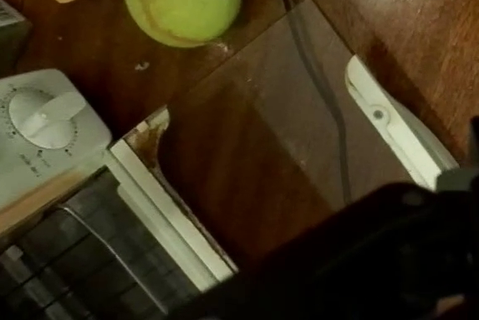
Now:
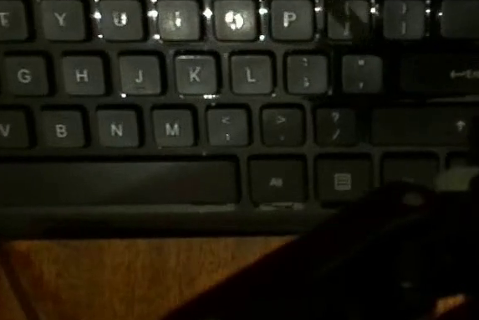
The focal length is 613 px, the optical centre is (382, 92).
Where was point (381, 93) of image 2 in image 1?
out of view
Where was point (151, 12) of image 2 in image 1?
out of view
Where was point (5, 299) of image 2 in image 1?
out of view
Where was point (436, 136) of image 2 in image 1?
out of view
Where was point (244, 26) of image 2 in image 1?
out of view
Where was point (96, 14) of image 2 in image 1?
out of view
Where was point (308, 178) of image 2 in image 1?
out of view
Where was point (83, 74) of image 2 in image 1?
out of view
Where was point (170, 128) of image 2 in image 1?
out of view
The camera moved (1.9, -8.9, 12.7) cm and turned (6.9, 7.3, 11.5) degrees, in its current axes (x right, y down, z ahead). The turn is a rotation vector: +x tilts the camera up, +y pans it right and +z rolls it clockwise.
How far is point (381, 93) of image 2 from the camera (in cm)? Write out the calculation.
Same point in image 1: out of view, so can't triangulate
Depth by eye ≈ 21.3 cm
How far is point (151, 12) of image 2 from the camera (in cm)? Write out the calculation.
Same point in image 1: out of view, so can't triangulate
Depth by eye ≈ 20.6 cm
